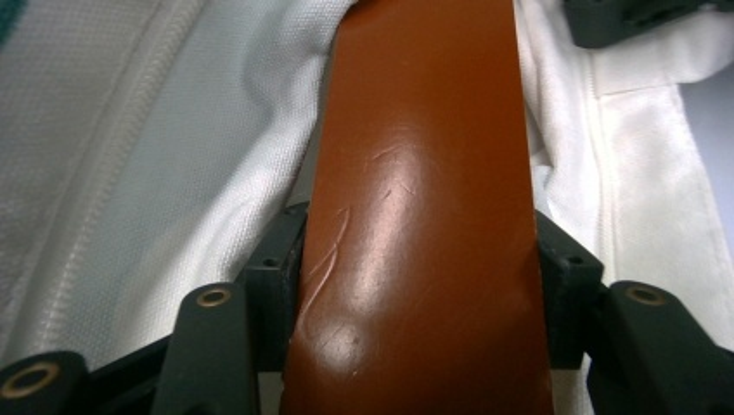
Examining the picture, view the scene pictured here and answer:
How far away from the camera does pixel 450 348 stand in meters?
0.068

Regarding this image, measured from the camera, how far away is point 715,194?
0.494ft

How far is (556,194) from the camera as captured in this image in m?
0.141

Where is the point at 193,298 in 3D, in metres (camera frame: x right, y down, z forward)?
(-0.031, 0.016, 0.067)

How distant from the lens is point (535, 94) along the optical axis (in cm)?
14.6

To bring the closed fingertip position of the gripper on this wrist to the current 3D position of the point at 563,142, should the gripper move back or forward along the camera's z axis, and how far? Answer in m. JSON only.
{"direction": "forward", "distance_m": 0.028}

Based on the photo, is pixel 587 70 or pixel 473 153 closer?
pixel 473 153

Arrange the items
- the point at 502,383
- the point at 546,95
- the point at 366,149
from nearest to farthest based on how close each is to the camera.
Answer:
the point at 502,383
the point at 366,149
the point at 546,95

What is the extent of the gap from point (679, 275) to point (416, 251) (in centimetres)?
11.8

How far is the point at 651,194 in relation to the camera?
0.144 metres

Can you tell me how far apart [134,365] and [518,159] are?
0.276 feet

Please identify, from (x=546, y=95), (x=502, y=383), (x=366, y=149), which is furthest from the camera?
(x=546, y=95)

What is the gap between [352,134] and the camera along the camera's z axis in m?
0.088

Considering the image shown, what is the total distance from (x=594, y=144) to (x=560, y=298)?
0.108 m

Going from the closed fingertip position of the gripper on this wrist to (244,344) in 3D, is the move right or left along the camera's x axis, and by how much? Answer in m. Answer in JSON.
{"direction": "left", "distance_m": 0.028}

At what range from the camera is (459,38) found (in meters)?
0.097

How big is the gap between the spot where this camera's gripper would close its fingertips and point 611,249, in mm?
87

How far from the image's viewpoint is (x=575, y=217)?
14.1 cm

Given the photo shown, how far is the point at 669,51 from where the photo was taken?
0.150 meters

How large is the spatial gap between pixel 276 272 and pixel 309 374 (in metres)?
0.020

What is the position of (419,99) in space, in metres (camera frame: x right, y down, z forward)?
(0.012, -0.026, 0.090)

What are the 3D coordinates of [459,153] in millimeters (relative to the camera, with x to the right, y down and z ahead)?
(21, -12, 84)

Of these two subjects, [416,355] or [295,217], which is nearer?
[416,355]

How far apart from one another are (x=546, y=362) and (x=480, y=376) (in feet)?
0.039

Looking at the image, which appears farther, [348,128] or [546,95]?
[546,95]

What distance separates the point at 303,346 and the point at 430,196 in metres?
0.040

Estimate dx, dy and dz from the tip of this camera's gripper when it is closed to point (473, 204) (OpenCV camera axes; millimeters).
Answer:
(13, -8, -34)
